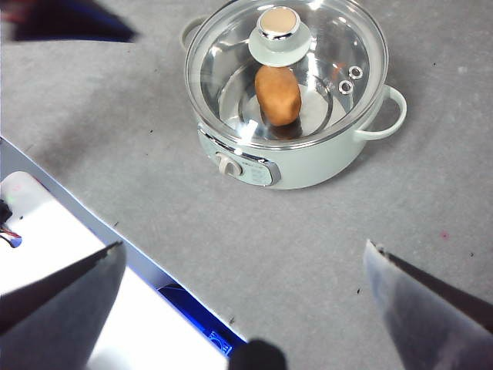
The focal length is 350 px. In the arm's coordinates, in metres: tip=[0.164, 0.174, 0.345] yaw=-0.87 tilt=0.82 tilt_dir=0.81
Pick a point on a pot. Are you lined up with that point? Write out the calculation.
Pot: pixel (309, 166)
Spot straight below the gripper: (279, 319)
Gap right in the image ~ 0.043 m
Gap up in the image ~ 0.164 m
Image right, in the arm's axes = (cos(yaw), sin(yaw)) = (cos(-0.87), sin(-0.87)) = (0.645, -0.764)
Image up, in the arm's axes = (-sin(yaw), cos(yaw)) = (0.764, 0.645)
Move = gap right * image right + gap up * image up = 0.043 * (0.645, -0.764) + 0.164 * (0.764, 0.645) = (0.153, 0.073) m
New position = tip + move = (0.164, 0.174) + (0.153, 0.073) = (0.317, 0.247) m
Distance to move = sqrt(0.153**2 + 0.073**2) = 0.170 m
Lined up (within 0.02 m)? 0.170 >= 0.02, so no
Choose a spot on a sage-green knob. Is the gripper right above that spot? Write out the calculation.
Sage-green knob: pixel (277, 31)
Spot straight below the gripper: (279, 319)
Gap right in the image ~ 0.012 m
Gap up in the image ~ 0.264 m
Image right, in the arm's axes = (cos(yaw), sin(yaw)) = (cos(-0.87), sin(-0.87)) = (0.645, -0.764)
Image up, in the arm's axes = (-sin(yaw), cos(yaw)) = (0.764, 0.645)
Move = gap right * image right + gap up * image up = 0.012 * (0.645, -0.764) + 0.264 * (0.764, 0.645) = (0.209, 0.161) m
New position = tip + move = (0.164, 0.174) + (0.209, 0.161) = (0.373, 0.335) m
Distance to move = sqrt(0.209**2 + 0.161**2) = 0.264 m
Lined up (within 0.02 m)? 0.264 >= 0.02, so no
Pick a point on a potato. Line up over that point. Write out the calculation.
Potato: pixel (277, 94)
Spot straight below the gripper: (279, 319)
Gap right in the image ~ 0.008 m
Gap up in the image ~ 0.255 m
Image right, in the arm's axes = (cos(yaw), sin(yaw)) = (cos(-0.87), sin(-0.87)) = (0.645, -0.764)
Image up, in the arm's axes = (-sin(yaw), cos(yaw)) = (0.764, 0.645)
Move = gap right * image right + gap up * image up = 0.008 * (0.645, -0.764) + 0.255 * (0.764, 0.645) = (0.200, 0.158) m
New position = tip + move = (0.164, 0.174) + (0.200, 0.158) = (0.364, 0.332) m
Distance to move = sqrt(0.200**2 + 0.158**2) = 0.255 m
Lined up before moving (within 0.02 m)? 0.255 >= 0.02, so no
